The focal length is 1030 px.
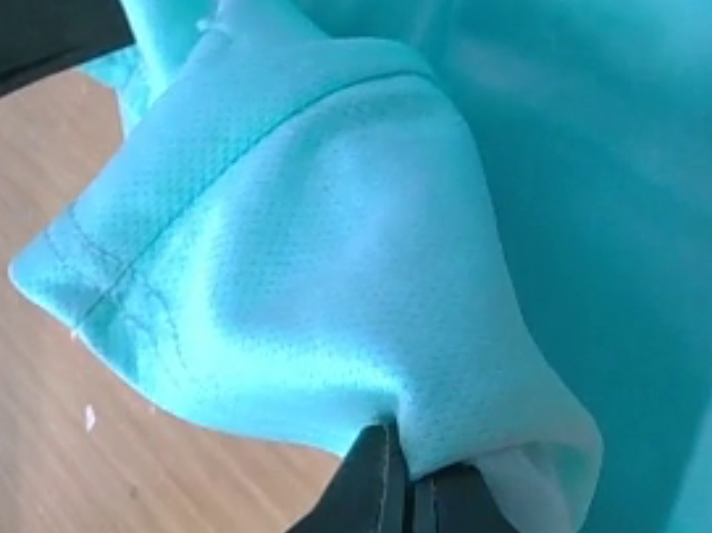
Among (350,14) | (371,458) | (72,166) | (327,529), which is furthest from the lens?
(72,166)

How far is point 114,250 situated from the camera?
0.18 metres

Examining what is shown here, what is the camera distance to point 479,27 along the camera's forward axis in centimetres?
22.3

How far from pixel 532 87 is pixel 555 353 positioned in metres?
0.06

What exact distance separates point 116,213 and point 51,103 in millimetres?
280

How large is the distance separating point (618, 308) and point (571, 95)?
0.145 feet

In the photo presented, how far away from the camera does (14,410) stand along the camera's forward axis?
1.857 feet

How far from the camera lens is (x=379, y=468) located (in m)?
0.12

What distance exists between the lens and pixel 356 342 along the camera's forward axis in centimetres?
14.5

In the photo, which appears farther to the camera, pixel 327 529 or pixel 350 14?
pixel 350 14

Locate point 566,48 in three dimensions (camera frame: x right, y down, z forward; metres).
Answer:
(0.043, -0.044, 0.207)

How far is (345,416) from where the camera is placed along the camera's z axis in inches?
5.78

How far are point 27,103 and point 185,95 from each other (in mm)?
304

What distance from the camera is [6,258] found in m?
0.52

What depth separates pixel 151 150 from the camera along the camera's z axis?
0.583 feet

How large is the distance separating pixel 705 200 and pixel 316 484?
18.5cm

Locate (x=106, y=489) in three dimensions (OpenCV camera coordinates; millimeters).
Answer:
(-116, 105, 485)

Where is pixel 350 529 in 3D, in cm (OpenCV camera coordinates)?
(0.0, 2.6, 9.9)

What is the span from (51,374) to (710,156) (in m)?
0.39

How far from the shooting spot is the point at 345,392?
0.476ft

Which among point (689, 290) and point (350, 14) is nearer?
point (689, 290)

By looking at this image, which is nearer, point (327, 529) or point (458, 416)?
point (327, 529)

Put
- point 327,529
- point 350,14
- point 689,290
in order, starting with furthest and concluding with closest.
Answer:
1. point 350,14
2. point 689,290
3. point 327,529
